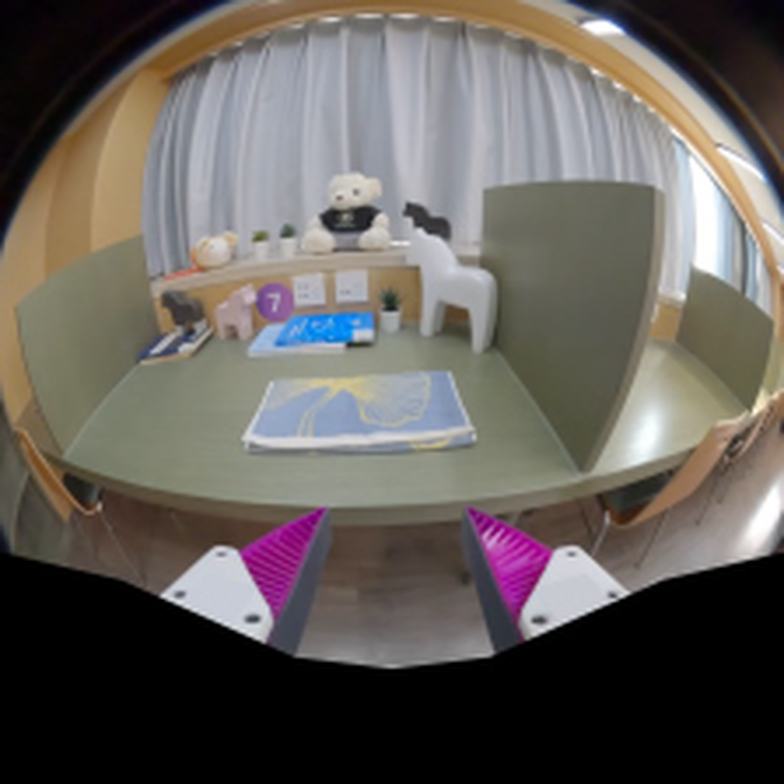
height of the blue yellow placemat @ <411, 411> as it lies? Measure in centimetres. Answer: 1.9 cm
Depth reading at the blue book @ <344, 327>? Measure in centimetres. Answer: 75.5 cm
